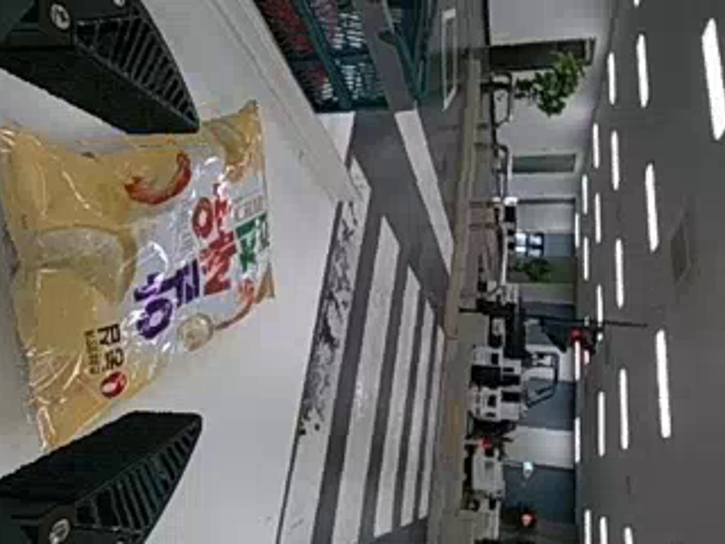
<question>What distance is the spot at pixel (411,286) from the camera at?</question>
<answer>14.9 feet.</answer>
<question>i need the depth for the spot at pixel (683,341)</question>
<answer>16.7 feet.</answer>
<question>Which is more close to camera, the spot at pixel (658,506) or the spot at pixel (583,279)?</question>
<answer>The spot at pixel (658,506).</answer>
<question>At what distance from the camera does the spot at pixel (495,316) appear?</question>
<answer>28.8 feet.</answer>
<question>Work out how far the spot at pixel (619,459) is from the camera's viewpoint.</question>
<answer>25.7 feet.</answer>
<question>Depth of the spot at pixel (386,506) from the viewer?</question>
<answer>13.1 feet.</answer>
